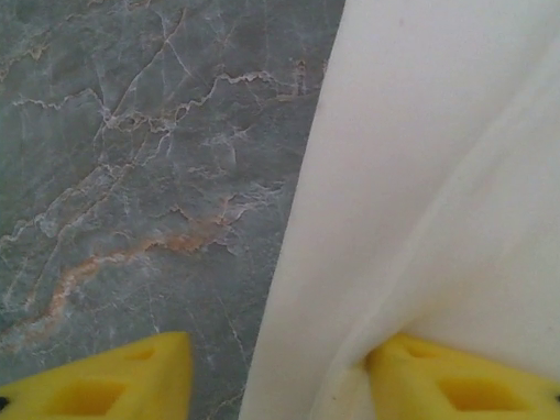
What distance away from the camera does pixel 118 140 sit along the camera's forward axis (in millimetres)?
143

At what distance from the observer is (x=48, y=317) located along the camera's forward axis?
0.156 m

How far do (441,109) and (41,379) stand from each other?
0.094 meters

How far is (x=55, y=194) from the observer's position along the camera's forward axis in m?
0.157

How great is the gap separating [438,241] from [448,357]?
2.6cm

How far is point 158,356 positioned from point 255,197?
0.052 meters

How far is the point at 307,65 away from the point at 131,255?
0.264ft

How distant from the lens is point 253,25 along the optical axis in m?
0.120

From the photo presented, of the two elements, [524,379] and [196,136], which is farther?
[196,136]

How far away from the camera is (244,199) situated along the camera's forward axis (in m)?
0.119

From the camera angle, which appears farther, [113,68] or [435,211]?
[113,68]

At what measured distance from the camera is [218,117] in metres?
0.125

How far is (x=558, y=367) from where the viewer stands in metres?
0.084

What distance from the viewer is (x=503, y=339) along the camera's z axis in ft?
0.293

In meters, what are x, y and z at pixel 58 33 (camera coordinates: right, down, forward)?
(-0.086, -0.068, 0.161)

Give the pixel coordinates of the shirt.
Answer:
(472,148)

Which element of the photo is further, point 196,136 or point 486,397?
point 196,136

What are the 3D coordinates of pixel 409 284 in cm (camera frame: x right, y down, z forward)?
(2.9, 1.7, 9.7)
